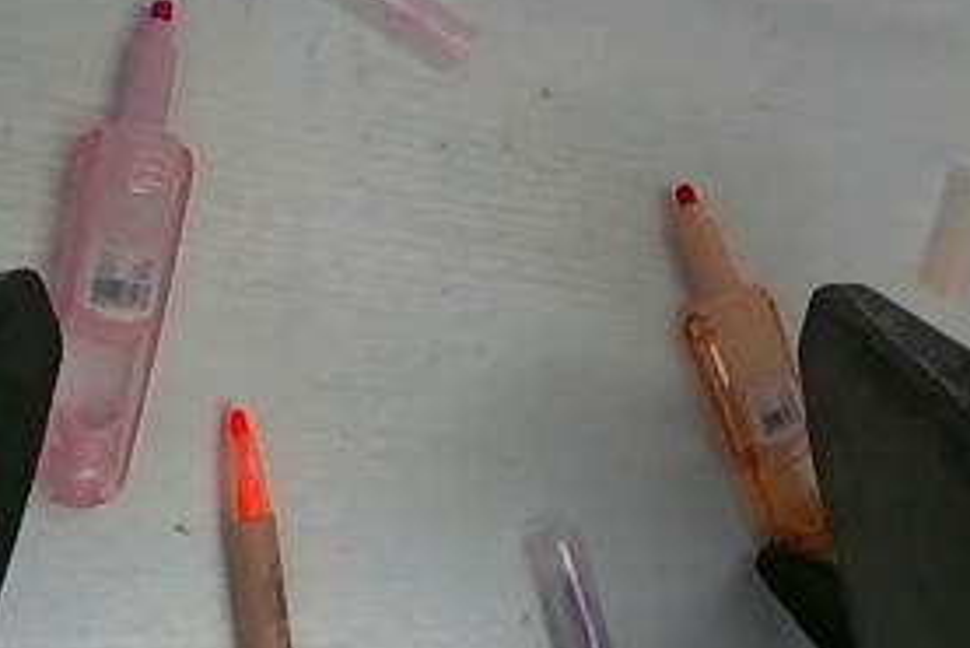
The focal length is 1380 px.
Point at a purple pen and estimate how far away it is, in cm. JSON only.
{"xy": [555, 544], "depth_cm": 35.8}
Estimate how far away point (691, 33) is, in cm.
39.7
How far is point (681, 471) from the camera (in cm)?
38.1
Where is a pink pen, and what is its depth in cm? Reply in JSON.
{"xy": [127, 169], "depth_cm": 31.3}
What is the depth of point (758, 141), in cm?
40.3
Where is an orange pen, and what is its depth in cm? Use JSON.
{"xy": [733, 327], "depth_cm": 38.1}
